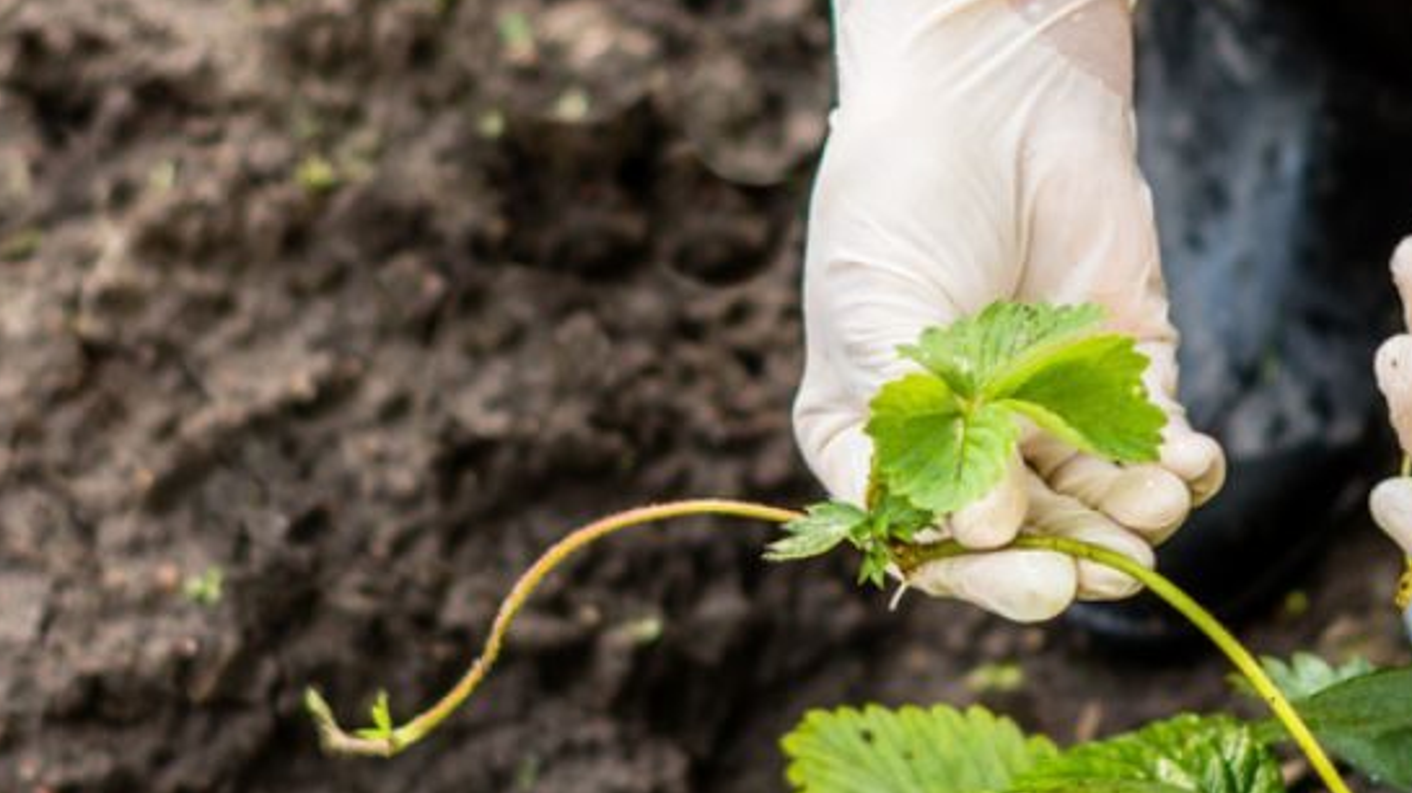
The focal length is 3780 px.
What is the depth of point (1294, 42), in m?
1.225
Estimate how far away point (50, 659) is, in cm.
103.8
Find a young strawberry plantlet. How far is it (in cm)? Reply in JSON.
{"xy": [918, 488], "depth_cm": 76.4}
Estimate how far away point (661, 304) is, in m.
1.181
